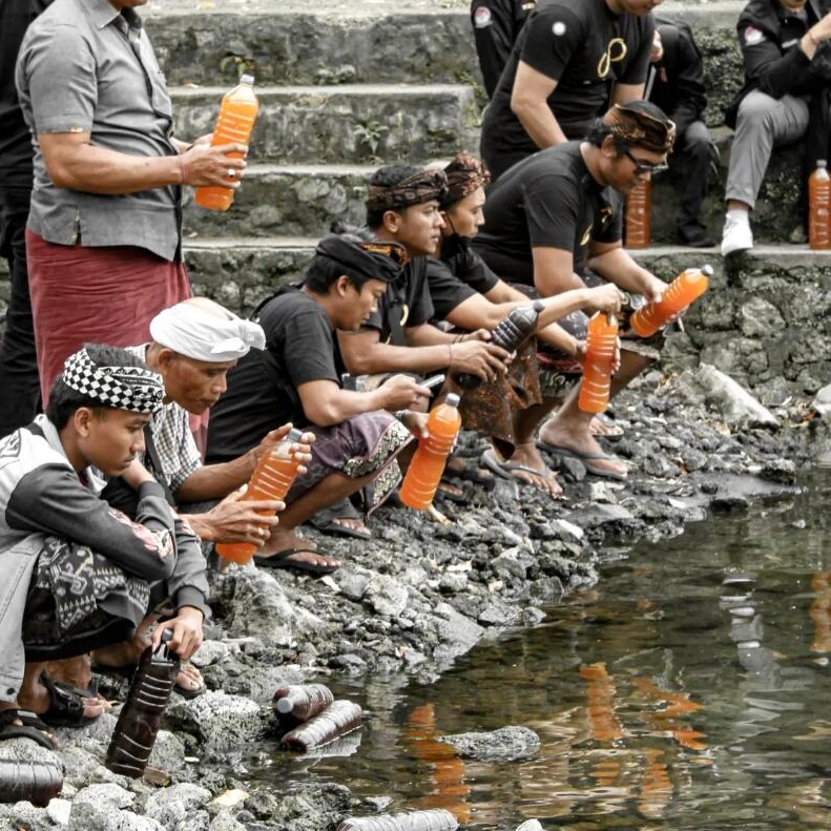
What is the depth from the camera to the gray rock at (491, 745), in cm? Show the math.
Edge pixels: (454, 751), (539, 738)
Physical size parallel to the image plane ~ 22.8 cm
Size in pixels = sqrt((539 - 454)**2 + (751 - 738)**2) = 86 px
Focal length ~ 3600 px
Depth = focal length * physical size / size in pixels = 3600 * 22.8 / 86 = 954.4 cm
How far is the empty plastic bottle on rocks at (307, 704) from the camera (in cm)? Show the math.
Edge pixels: (274, 711), (331, 692)
Physical size parallel to the image plane ~ 16.2 cm
Size in pixels = sqrt((331 - 274)**2 + (711 - 692)**2) = 60 px
Depth = focal length * physical size / size in pixels = 3600 * 16.2 / 60 = 972.0 cm
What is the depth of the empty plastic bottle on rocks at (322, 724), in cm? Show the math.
Edge pixels: (289, 750), (357, 703)
Physical size parallel to the image plane ~ 22.2 cm
Size in pixels = sqrt((357 - 289)**2 + (750 - 703)**2) = 83 px
Depth = focal length * physical size / size in pixels = 3600 * 22.2 / 83 = 962.9 cm
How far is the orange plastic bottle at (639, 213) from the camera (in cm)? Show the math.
Edge pixels: (640, 181), (639, 249)
Physical size parallel to the image plane ~ 35.0 cm
Size in pixels = sqrt((640 - 639)**2 + (249 - 181)**2) = 68 px
Depth = focal length * physical size / size in pixels = 3600 * 35.0 / 68 = 1852.9 cm
